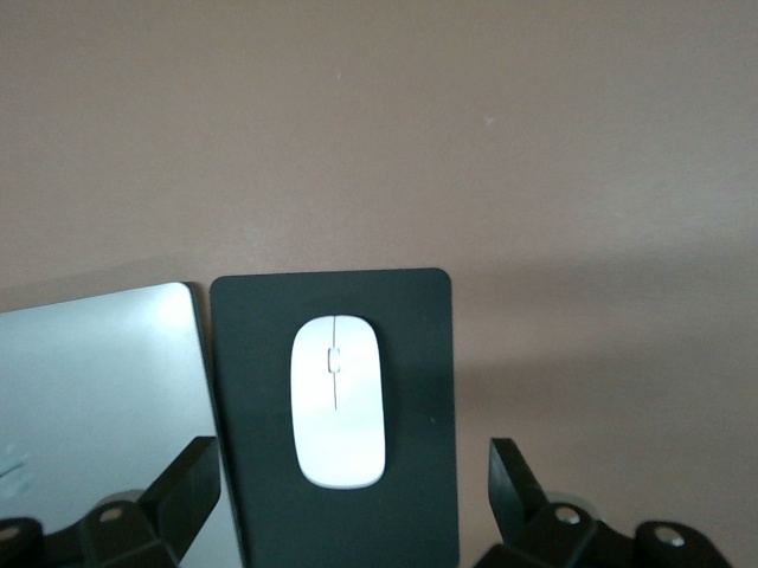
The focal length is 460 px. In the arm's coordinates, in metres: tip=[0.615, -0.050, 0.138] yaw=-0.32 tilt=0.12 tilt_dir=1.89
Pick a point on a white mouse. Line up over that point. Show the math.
White mouse: pixel (338, 401)
Going straight down, the gripper lands at: (381, 386)
Error right in the picture ≈ -0.028 m
Error up in the picture ≈ -0.009 m
Picture right, in the arm's axes = (cos(yaw), sin(yaw)) = (cos(-0.32), sin(-0.32)) = (0.949, -0.315)
Picture up, in the arm's axes = (-sin(yaw), cos(yaw)) = (0.315, 0.949)
Move = error right · picture right + error up · picture up = -0.028 · (0.949, -0.315) + (-0.009) · (0.315, 0.949) = (-0.029, 0.000) m
Goal = tip + move = (0.615, -0.050) + (-0.029, 0.000) = (0.586, -0.050) m
Length of the move = √((-0.029)² + 0.000²) = 0.029 m
Lined up already (within 0.02 m)? 0.029 ≥ 0.02, so no
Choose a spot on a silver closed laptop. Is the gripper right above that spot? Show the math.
Silver closed laptop: pixel (96, 404)
Going straight down, the gripper lands at: (381, 386)
Error right in the picture ≈ -0.192 m
Error up in the picture ≈ -0.011 m
Picture right, in the arm's axes = (cos(yaw), sin(yaw)) = (cos(-0.32), sin(-0.32)) = (0.949, -0.315)
Picture up, in the arm's axes = (-sin(yaw), cos(yaw)) = (0.315, 0.949)
Move = error right · picture right + error up · picture up = -0.192 · (0.949, -0.315) + (-0.011) · (0.315, 0.949) = (-0.186, 0.050) m
Goal = tip + move = (0.615, -0.050) + (-0.186, 0.050) = (0.429, 0.000) m
Length of the move = √((-0.186)² + 0.050²) = 0.193 m
Lined up (within 0.02 m)? 0.193 ≥ 0.02, so no
